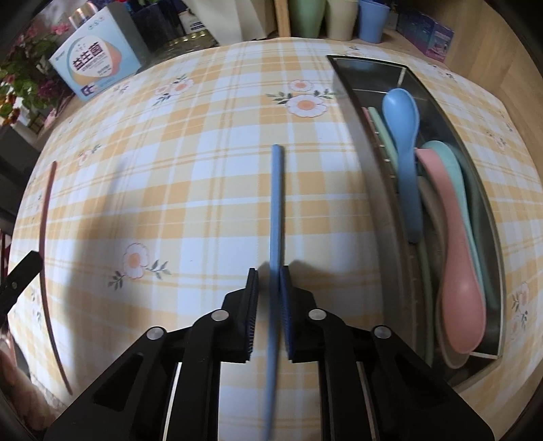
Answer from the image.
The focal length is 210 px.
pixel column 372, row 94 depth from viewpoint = 17.7 cm
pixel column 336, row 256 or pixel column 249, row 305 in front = pixel column 249, row 305
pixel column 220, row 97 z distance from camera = 19.7 cm
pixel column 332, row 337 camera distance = 6.4 cm
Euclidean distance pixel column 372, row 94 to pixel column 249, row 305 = 23.6 cm
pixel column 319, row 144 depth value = 16.0 cm
